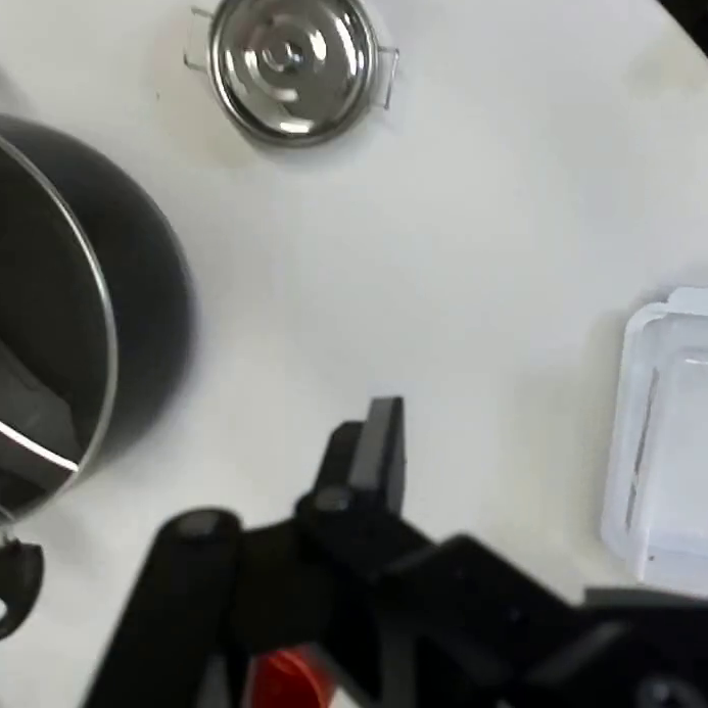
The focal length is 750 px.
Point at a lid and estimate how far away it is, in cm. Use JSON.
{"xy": [294, 47], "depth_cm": 43.4}
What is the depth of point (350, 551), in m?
0.10
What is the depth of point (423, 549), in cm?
10.0
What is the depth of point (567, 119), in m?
0.44
